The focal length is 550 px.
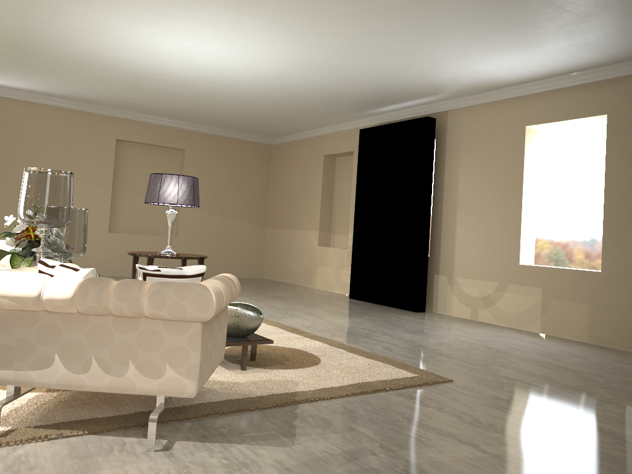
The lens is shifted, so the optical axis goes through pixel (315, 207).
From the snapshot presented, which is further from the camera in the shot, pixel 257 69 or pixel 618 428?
pixel 257 69

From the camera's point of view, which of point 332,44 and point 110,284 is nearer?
point 110,284

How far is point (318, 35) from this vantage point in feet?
14.5

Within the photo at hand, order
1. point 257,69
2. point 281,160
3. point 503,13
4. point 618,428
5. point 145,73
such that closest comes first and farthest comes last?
point 618,428, point 503,13, point 257,69, point 145,73, point 281,160

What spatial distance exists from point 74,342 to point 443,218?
186 inches

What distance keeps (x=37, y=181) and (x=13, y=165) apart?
5004 millimetres

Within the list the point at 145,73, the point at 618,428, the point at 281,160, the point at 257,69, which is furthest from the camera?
the point at 281,160

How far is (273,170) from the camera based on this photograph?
9.19 metres

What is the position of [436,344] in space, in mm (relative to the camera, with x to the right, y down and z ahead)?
(895, 1022, 4077)

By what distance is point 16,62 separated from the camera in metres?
5.79

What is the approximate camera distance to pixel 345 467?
70.1 inches

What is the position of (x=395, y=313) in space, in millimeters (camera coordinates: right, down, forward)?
(838, 1106, 5729)

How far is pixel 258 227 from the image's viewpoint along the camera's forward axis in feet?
29.8

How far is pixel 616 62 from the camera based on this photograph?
4578 millimetres

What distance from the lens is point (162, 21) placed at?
4.35 m

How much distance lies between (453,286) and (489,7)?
3.09 m

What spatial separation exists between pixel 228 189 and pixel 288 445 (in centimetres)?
705

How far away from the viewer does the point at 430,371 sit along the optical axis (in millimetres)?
3196

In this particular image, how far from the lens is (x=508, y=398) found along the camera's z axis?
8.98ft

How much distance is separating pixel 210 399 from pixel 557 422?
152 cm

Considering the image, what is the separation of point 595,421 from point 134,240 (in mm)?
6711

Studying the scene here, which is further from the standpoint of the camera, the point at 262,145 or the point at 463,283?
the point at 262,145

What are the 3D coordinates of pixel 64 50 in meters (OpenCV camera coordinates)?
(-2.42, -1.51, 5.26)
